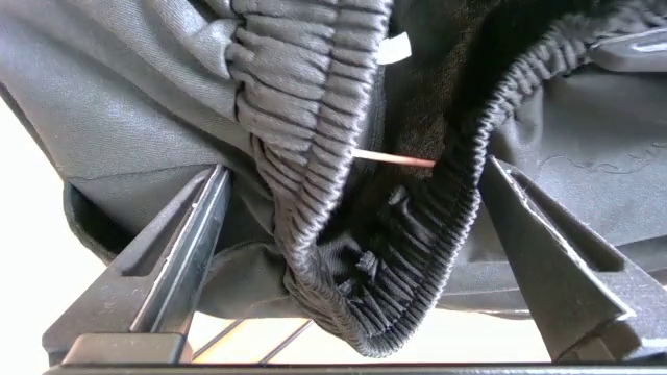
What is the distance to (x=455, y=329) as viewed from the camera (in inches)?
44.25

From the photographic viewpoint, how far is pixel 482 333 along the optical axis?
1108 mm

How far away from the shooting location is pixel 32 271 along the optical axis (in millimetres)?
737

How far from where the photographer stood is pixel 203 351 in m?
1.16

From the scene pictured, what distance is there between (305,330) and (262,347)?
0.16 metres

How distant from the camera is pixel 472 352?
3.523 ft

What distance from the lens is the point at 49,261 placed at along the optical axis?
0.75 m

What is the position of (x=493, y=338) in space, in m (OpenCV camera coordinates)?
(0.528, 0.489, 1.098)

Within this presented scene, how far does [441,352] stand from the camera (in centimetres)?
108.0

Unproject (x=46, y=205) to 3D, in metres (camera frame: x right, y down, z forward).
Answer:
(-0.565, 0.035, 0.667)

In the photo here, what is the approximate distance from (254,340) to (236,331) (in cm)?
7.6

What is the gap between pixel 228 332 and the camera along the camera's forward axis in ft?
3.90

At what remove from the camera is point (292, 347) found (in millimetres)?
1146

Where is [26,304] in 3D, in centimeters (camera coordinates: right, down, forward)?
(-71.6, 27.5, 79.1)
